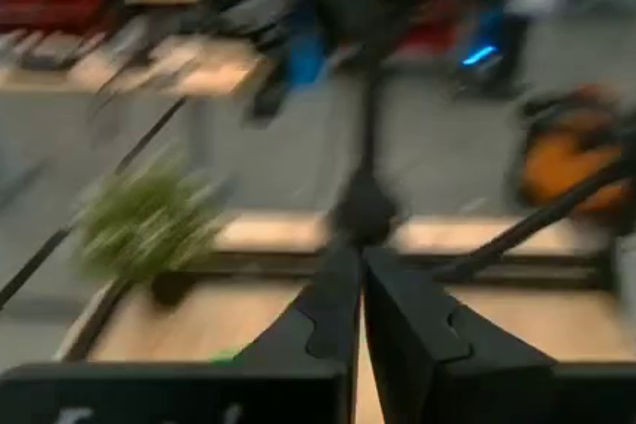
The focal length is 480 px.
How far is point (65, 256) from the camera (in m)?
2.171
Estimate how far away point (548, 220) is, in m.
0.660
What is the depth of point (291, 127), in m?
3.423
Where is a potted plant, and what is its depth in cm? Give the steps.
Position in the image: (148, 226)
Endpoints: (92, 199), (210, 252)
Apparent size = √((210 − 92)² + (252 − 199)²) = 129 px
Actual size ≈ 16.0 cm
Depth = focal length × actual size ÷ apparent size = 480 × 16.0 ÷ 129 = 59.5 cm
